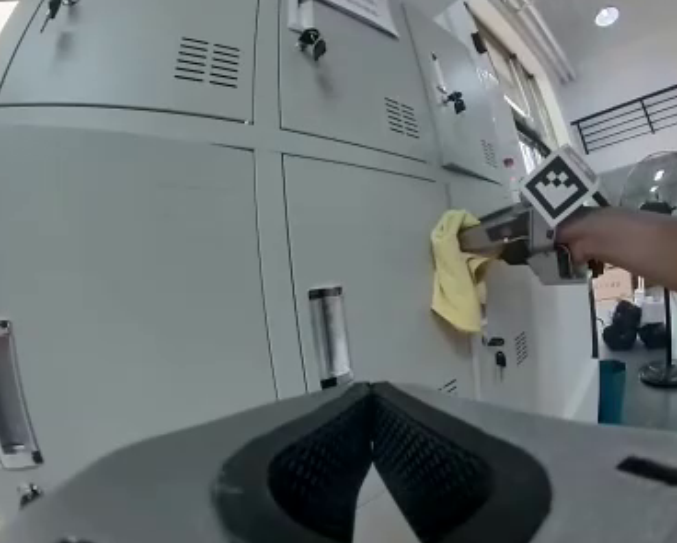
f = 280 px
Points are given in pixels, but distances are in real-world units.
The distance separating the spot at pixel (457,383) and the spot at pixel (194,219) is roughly 42.1 cm.
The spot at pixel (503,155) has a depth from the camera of 70.2 cm.
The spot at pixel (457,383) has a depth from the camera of 40.4 cm.
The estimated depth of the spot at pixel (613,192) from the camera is 365.3 cm.
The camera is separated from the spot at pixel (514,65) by 348.8 cm.
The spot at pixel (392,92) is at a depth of 39.4 cm.
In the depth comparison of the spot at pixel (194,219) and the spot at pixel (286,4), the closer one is the spot at pixel (194,219).
